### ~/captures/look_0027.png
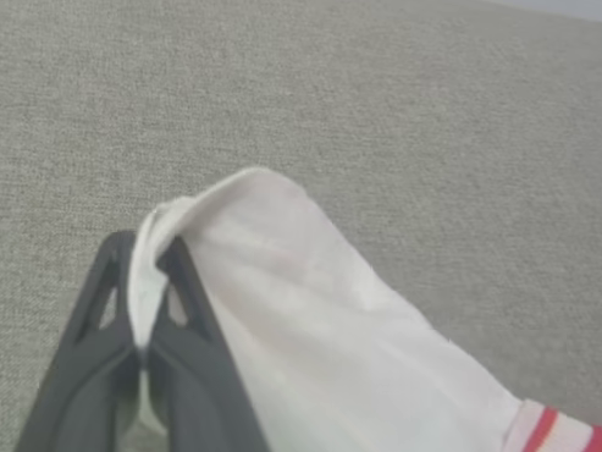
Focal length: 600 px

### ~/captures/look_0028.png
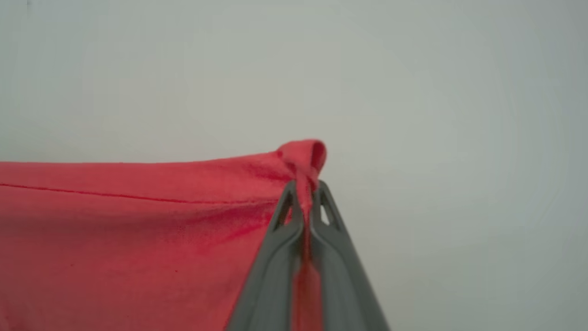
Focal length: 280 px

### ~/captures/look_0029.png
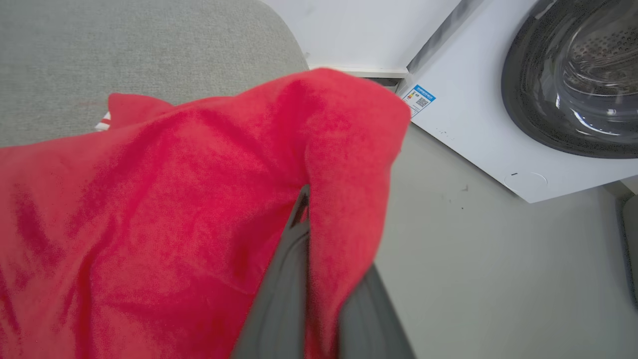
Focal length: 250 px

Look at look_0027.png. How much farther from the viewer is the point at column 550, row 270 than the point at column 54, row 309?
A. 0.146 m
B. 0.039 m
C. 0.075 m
C. 0.075 m
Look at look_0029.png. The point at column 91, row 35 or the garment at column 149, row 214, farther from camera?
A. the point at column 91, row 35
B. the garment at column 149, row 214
A. the point at column 91, row 35
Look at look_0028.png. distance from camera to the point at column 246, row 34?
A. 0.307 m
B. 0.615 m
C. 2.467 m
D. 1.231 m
A. 0.307 m
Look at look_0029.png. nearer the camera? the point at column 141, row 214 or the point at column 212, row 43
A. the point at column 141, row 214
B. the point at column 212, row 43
A. the point at column 141, row 214
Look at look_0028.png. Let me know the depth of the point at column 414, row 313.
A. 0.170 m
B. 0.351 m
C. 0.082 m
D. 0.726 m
B. 0.351 m
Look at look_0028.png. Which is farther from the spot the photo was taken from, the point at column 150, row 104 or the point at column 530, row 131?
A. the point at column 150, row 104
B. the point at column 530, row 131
A. the point at column 150, row 104
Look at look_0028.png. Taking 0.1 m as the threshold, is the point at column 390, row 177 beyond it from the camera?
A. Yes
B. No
A. Yes
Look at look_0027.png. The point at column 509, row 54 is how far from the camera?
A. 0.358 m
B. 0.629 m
A. 0.358 m
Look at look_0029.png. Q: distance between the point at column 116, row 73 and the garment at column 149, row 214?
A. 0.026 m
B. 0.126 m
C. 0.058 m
B. 0.126 m
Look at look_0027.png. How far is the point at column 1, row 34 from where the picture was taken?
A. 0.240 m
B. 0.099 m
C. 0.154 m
A. 0.240 m
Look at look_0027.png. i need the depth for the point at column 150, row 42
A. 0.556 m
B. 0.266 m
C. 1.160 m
B. 0.266 m
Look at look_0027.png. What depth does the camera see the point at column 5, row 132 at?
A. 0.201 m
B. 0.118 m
A. 0.201 m
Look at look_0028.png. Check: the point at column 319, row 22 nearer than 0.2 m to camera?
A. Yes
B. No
B. No
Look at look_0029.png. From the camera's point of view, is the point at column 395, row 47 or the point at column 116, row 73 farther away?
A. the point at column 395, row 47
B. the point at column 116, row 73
A. the point at column 395, row 47
